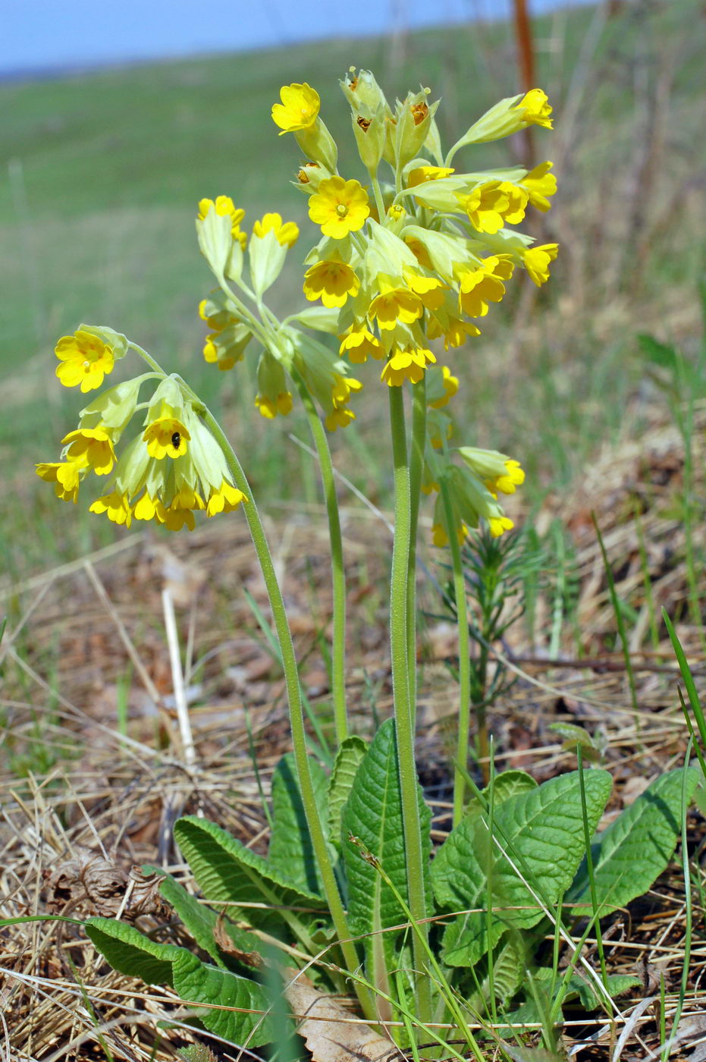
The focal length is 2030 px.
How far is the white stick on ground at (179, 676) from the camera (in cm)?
61.2
